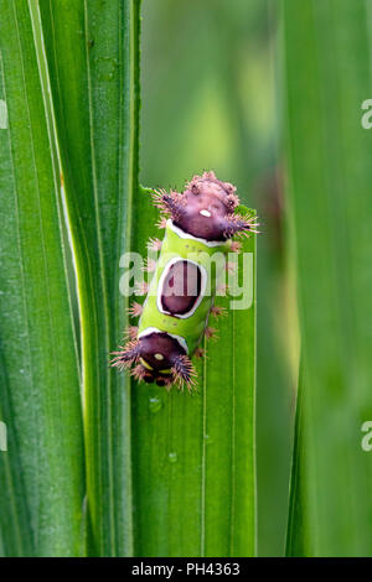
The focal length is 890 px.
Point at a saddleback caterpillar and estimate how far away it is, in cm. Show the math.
Location: (184, 281)
Endpoints: (151, 380), (213, 175)
Size in the image = sqrt((213 - 151)^2 + (380 - 175)^2) = 214 px
Physical size ≈ 2.1 cm
Depth = focal length * physical size / size in the image = 890 * 2.1 / 214 = 8.7 cm
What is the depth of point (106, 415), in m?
0.084
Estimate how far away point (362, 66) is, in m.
0.064
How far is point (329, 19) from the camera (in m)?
0.064
